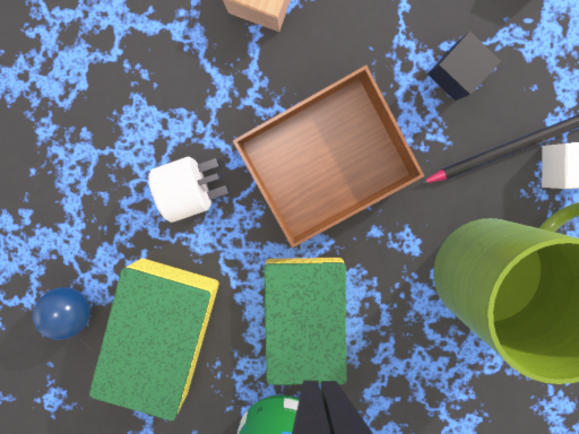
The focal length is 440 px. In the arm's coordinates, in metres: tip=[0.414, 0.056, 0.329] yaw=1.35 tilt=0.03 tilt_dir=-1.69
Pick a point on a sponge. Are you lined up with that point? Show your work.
Sponge: pixel (305, 320)
Going straight down, the gripper lands at: (304, 246)
Gap right in the picture: about 0.003 m
Gap up in the picture: about -0.053 m
Picture right, in the arm's axes = (cos(yaw), sin(yaw)) = (cos(1.35), sin(1.35)) = (0.219, 0.976)
Picture up, in the arm's axes = (-sin(yaw), cos(yaw)) = (-0.976, 0.219)
Move = gap right * picture right + gap up * picture up = 0.003 * (0.219, 0.976) + (-0.053) * (-0.976, 0.219) = (0.052, -0.009) m
Goal = tip + move = (0.414, 0.056) + (0.052, -0.009) = (0.466, 0.047) m
Distance to move = sqrt(0.052^2 + (-0.009)^2) = 0.053 m
Lined up (within 0.02 m)? 0.053 >= 0.02, so no
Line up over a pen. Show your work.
Pen: pixel (506, 149)
Going straight down, the gripper lands at: (304, 246)
Gap right in the picture: about 0.152 m
Gap up in the picture: about 0.079 m
Picture right, in the arm's axes = (cos(yaw), sin(yaw)) = (cos(1.35), sin(1.35)) = (0.219, 0.976)
Picture up, in the arm's axes = (-sin(yaw), cos(yaw)) = (-0.976, 0.219)
Move = gap right * picture right + gap up * picture up = 0.152 * (0.219, 0.976) + 0.079 * (-0.976, 0.219) = (-0.044, 0.166) m
Goal = tip + move = (0.414, 0.056) + (-0.044, 0.166) = (0.370, 0.222) m
Distance to move = sqrt((-0.044)^2 + 0.166^2) = 0.172 m
Lined up to begin with (within 0.02 m)? 0.172 >= 0.02, so no
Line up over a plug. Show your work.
Plug: pixel (183, 188)
Going straight down, the gripper lands at: (304, 246)
Gap right in the picture: about -0.086 m
Gap up in the picture: about 0.047 m
Picture right, in the arm's axes = (cos(yaw), sin(yaw)) = (cos(1.35), sin(1.35)) = (0.219, 0.976)
Picture up, in the arm's axes = (-sin(yaw), cos(yaw)) = (-0.976, 0.219)
Move = gap right * picture right + gap up * picture up = -0.086 * (0.219, 0.976) + 0.047 * (-0.976, 0.219) = (-0.065, -0.074) m
Goal = tip + move = (0.414, 0.056) + (-0.065, -0.074) = (0.349, -0.018) m
Distance to move = sqrt((-0.065)^2 + (-0.074)^2) = 0.098 m
Lined up to begin with (within 0.02 m)? 0.098 >= 0.02, so no
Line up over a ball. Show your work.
Ball: pixel (61, 313)
Going straight down, the gripper lands at: (304, 246)
Gap right in the picture: about -0.180 m
Gap up in the picture: about -0.048 m
Picture right, in the arm's axes = (cos(yaw), sin(yaw)) = (cos(1.35), sin(1.35)) = (0.219, 0.976)
Picture up, in the arm's axes = (-sin(yaw), cos(yaw)) = (-0.976, 0.219)
Move = gap right * picture right + gap up * picture up = -0.180 * (0.219, 0.976) + (-0.048) * (-0.976, 0.219) = (0.007, -0.186) m
Goal = tip + move = (0.414, 0.056) + (0.007, -0.186) = (0.421, -0.130) m
Distance to move = sqrt(0.007^2 + (-0.186)^2) = 0.186 m
Lined up to begin with (within 0.02 m)? 0.186 >= 0.02, so no
